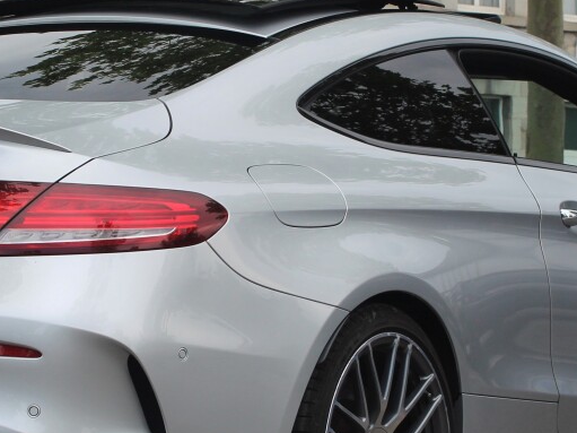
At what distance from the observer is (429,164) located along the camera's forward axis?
17.3 feet

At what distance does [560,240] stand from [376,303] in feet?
3.13

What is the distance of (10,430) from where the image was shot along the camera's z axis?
4.18 metres

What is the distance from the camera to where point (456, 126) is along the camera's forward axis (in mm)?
5512

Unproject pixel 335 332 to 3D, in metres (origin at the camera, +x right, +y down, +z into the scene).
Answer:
(0.11, 0.28, 4.69)

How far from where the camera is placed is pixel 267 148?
476cm

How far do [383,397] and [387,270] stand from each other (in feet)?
1.03

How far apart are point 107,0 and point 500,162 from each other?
1.21 m

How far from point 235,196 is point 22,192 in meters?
0.52

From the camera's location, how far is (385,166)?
200 inches

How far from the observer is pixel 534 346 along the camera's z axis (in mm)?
5450

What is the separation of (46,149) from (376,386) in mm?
1049

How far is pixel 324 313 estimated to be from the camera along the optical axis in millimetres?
4648

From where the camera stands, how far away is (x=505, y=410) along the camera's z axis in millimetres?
5341

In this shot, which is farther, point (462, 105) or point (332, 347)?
point (462, 105)

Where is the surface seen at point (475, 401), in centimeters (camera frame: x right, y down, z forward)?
(50, 49, 521)

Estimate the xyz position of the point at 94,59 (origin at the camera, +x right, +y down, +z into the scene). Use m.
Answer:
(-0.50, -0.40, 5.00)

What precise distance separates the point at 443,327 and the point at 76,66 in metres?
1.17

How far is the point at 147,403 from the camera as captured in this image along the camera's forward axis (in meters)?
4.32
